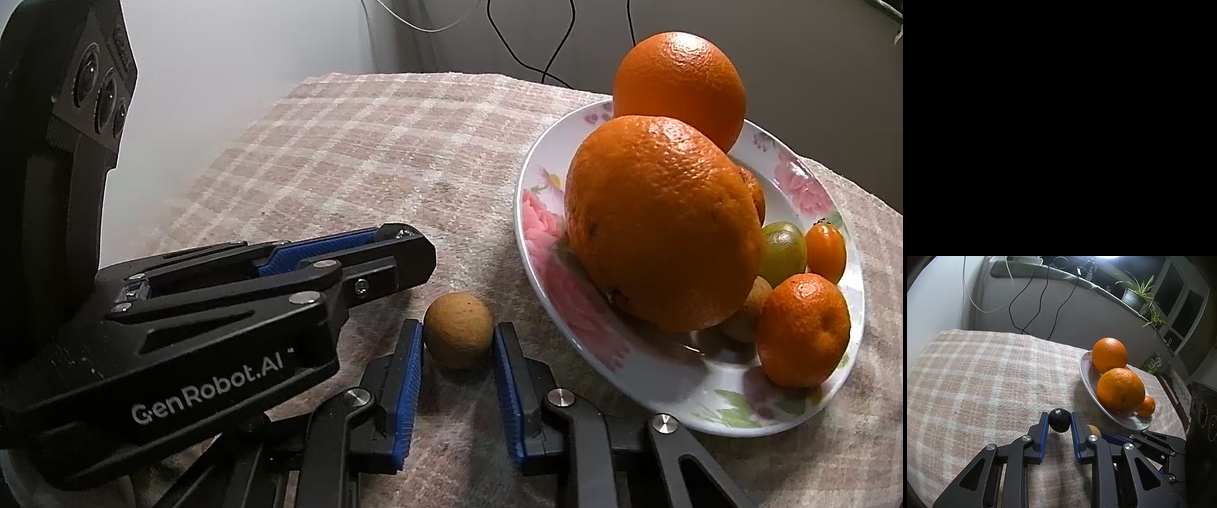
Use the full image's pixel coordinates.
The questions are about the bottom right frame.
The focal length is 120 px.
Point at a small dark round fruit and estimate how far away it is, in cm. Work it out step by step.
Location: (1059, 421)
Opposite edges: (1059, 407), (1059, 433)
Size in the image = 433 - 407 = 26 px
Real size ~ 2.6 cm
Distance = focal length * real size / size in the image = 120 * 2.6 / 26 = 12.0 cm
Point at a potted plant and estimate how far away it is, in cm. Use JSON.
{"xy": [1133, 297], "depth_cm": 43.9}
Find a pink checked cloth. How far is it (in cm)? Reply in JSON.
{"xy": [988, 380], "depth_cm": 14.2}
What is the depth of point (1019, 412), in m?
0.133
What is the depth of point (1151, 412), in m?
0.153
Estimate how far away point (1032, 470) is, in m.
0.095
